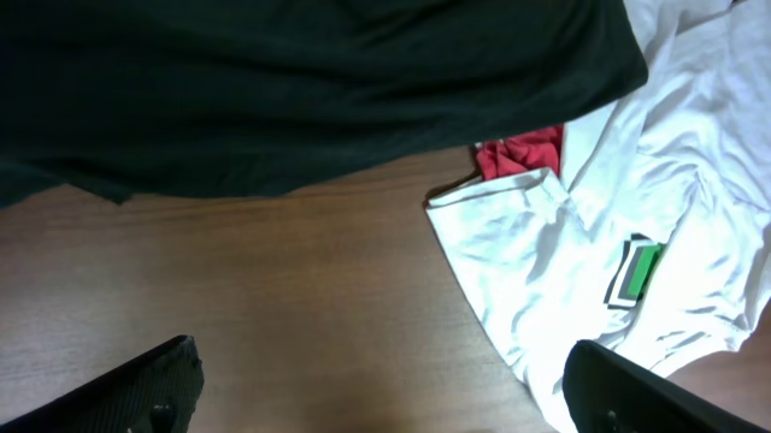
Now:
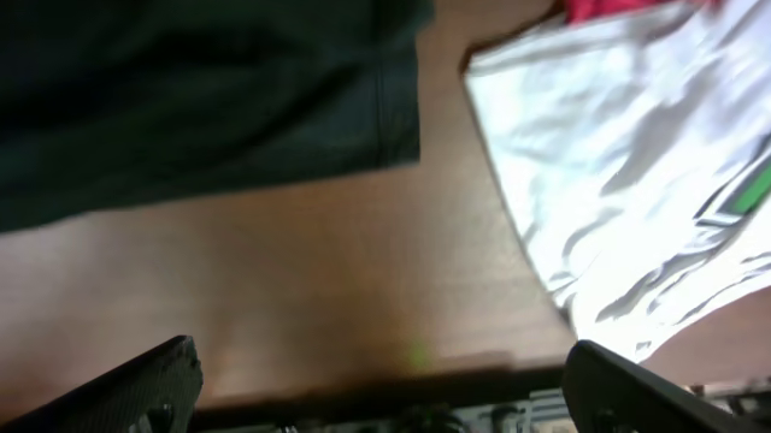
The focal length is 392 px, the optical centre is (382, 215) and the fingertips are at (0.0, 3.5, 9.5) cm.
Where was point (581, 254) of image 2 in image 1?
[524, 332]
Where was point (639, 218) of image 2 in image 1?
[557, 301]
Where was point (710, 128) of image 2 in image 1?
[578, 236]
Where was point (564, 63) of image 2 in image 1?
[485, 201]
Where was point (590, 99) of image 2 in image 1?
[505, 222]
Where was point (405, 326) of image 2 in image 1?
[400, 402]
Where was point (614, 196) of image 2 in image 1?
[534, 284]
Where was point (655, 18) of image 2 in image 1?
[530, 177]
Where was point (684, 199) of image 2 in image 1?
[586, 286]
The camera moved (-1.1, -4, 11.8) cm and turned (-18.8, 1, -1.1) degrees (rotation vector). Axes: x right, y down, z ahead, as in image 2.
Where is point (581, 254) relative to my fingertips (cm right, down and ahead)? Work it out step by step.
Same point in image 1: (524, 332)
Lens distortion: small
Without the rotation = (524, 332) rotated by (18.8, -1, 1.1) degrees = (510, 202)
Shift in x = 510 − 581 = -71 px
Pixels from centre = 510 − 382 = 128 px
Depth = (focal length × move right − pixels from centre × move ahead) / shift = (392 × (-1.1) − 128 × 11.8) / (-71) = (-431.2 − 1510.4) / (-71) = -1941.6 / (-71) = 27.3 cm
Right of the camera ≈ 14.0 cm
Down from the camera ≈ 2.8 cm
Offset = (right, down, depth) − fingertips = (14.0, 2.8, 27.3) − (0.0, 3.5, 9.5) = (14.0, -0.7, 17.8) cm
Between the fingers? no
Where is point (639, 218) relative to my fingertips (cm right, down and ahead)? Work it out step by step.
Same point in image 1: (557, 301)
Lens distortion: small
Without the rotation = (557, 301) rotated by (18.8, -1, 1.1) degrees = (545, 174)
Shift in x = 545 − 639 = -94 px
Pixels from centre = 545 − 382 = 163 px
Depth = (focal length × move right − pixels from centre × move ahead) / shift = (392 × (-1.1) − 163 × 11.8) / (-94) = (-431.2 − 1923.4) / (-94) = -2354.6 / (-94) = 25.0 cm
Right of the camera ≈ 16.6 cm
Down from the camera ≈ 0.2 cm
Offset = (right, down, depth) − fingertips = (16.6, 0.2, 25.0) − (0.0, 3.5, 9.5) = (16.6, -3.3, 15.5) cm
Between the fingers? no
